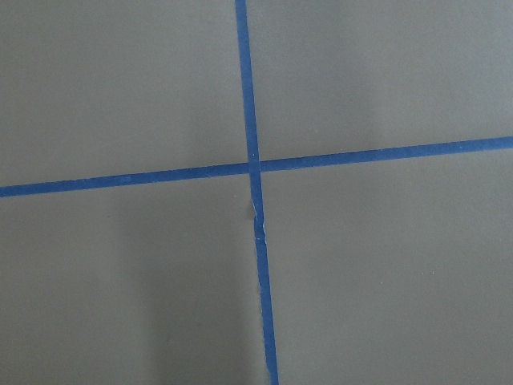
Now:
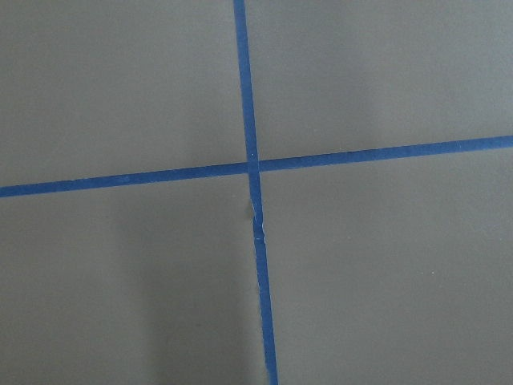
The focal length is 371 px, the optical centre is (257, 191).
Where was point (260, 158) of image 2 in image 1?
[261, 158]
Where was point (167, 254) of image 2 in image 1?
[168, 254]
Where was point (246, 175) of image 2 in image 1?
[247, 175]
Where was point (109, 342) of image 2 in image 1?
[110, 342]
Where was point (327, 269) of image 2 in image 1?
[327, 269]
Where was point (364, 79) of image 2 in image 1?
[365, 79]
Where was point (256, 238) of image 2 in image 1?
[257, 238]
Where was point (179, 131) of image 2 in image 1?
[180, 132]
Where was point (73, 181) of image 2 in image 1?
[75, 181]
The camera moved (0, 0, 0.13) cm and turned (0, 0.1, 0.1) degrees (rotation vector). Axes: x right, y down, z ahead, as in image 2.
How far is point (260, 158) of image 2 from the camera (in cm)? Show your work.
Match in image 1: (261, 158)
Lens distortion: small
Corrected for the turn = (261, 158) rotated by (0, -0.1, -0.1) degrees = (260, 158)
Parallax in x = 260 - 260 = 0 px, too small to triangulate
Depth by eye ≈ 33.7 cm
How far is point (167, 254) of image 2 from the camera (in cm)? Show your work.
Match in image 1: (168, 254)
Lens distortion: small
Corrected for the turn = (168, 254) rotated by (0, -0.1, -0.1) degrees = (167, 254)
Parallax in x = 167 - 167 = 0 px, too small to triangulate
Depth by eye ≈ 34.2 cm
